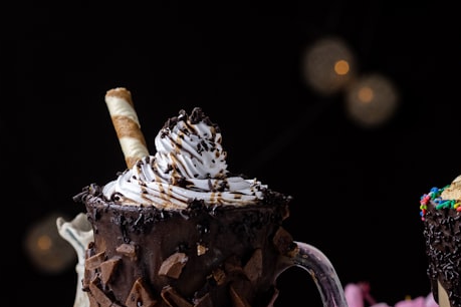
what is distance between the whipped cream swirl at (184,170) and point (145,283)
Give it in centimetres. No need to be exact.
6 cm
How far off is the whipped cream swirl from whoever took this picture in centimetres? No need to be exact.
93 cm
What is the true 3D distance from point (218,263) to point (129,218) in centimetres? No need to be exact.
5 cm
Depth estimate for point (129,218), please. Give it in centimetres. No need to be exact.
92 cm
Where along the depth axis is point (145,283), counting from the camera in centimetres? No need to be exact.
92 cm
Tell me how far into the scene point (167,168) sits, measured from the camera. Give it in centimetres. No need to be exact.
93 cm
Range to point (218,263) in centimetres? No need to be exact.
93 cm
